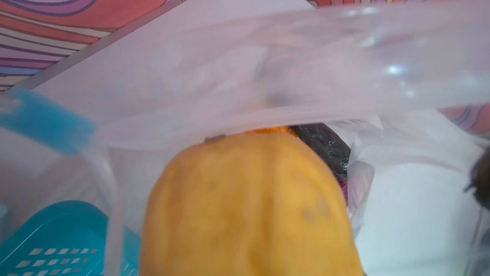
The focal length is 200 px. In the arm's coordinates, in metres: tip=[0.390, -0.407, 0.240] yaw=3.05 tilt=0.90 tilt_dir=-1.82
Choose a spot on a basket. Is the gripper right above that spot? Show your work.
Basket: pixel (40, 275)
Where the gripper would land: (238, 235)
Offset right in the picture: about -0.191 m
Offset up in the picture: about -0.029 m
Picture right, in the arm's axes = (cos(yaw), sin(yaw)) = (cos(3.05), sin(3.05)) = (-0.996, 0.091)
Picture up, in the arm's axes = (-sin(yaw), cos(yaw)) = (-0.091, -0.996)
Move = offset right * picture right + offset up * picture up = -0.191 * (-0.996, 0.091) + (-0.029) * (-0.091, -0.996) = (0.193, 0.012) m
New position = tip + move = (0.390, -0.407) + (0.193, 0.012) = (0.583, -0.395) m
Length of the move = sqrt(0.193^2 + 0.012^2) = 0.193 m
Lined up (within 0.02 m)? 0.193 >= 0.02, so no
